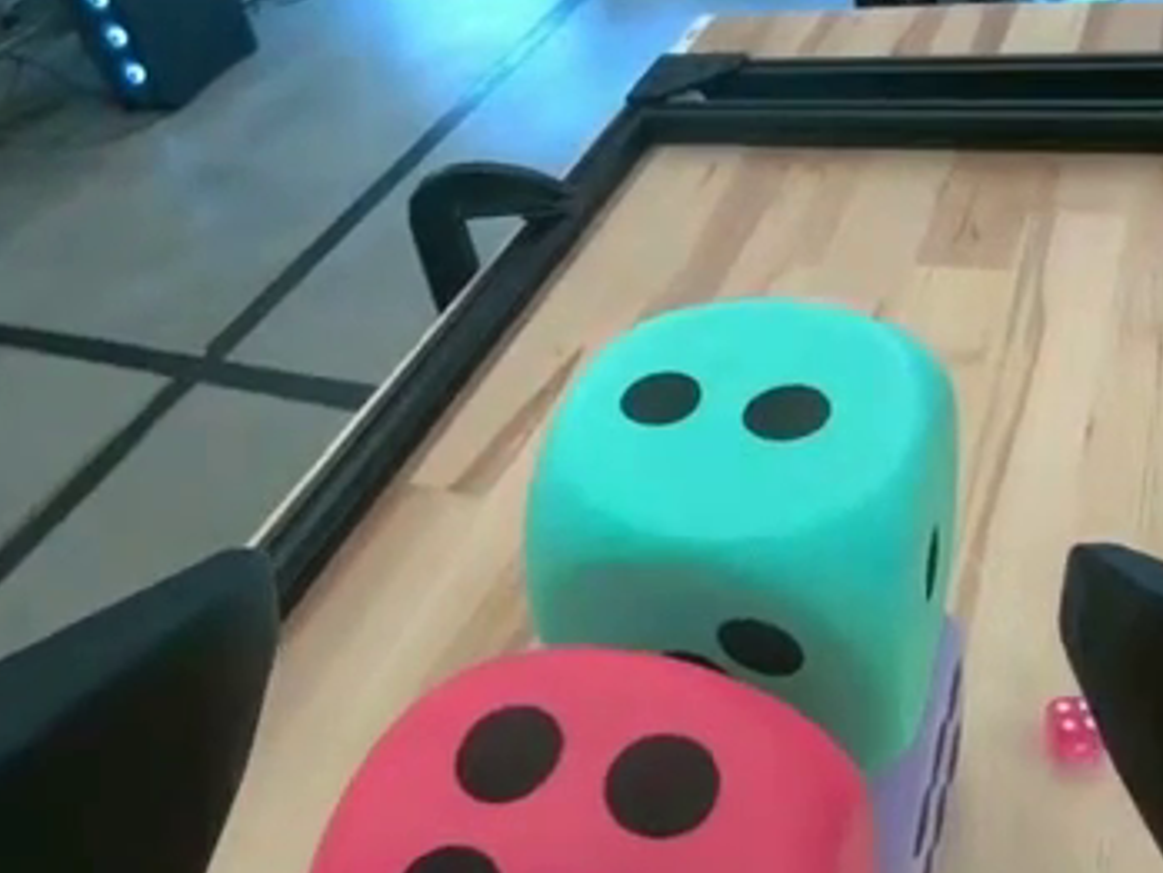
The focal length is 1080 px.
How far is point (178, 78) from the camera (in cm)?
350.1
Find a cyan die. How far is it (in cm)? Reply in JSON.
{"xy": [748, 474], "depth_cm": 20.7}
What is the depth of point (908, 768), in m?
0.244
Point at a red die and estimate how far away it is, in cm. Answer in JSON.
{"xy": [604, 824], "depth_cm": 15.8}
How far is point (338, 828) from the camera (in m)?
0.169
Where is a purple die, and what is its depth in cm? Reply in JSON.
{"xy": [908, 788], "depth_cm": 24.4}
